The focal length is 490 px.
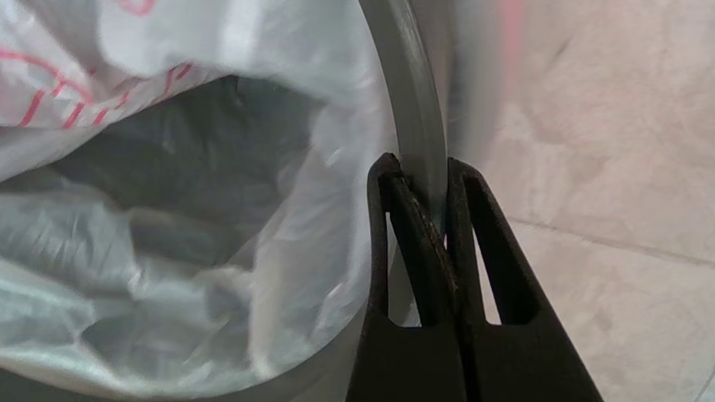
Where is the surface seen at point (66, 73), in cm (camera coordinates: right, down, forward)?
(-9.7, -4.3, 17.1)

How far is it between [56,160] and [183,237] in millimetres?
63

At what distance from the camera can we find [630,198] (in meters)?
0.38

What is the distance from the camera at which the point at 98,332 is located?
194 millimetres

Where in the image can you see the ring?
(412, 91)

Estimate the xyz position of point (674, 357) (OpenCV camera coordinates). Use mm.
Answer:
(302, 149, 444)

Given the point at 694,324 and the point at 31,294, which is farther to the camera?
the point at 694,324

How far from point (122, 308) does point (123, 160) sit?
6.8 cm

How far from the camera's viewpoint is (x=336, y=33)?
0.12m

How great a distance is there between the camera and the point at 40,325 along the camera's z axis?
19.2 centimetres

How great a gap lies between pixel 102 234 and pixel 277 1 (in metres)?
0.13

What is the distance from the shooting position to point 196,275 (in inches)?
7.85

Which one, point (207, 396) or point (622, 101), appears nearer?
point (207, 396)

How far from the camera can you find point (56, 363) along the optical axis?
190 millimetres

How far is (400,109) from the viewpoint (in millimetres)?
115

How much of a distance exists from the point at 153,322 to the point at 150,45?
0.342 feet

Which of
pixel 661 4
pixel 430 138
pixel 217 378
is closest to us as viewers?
pixel 430 138

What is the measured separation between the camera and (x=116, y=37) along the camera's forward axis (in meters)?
0.16
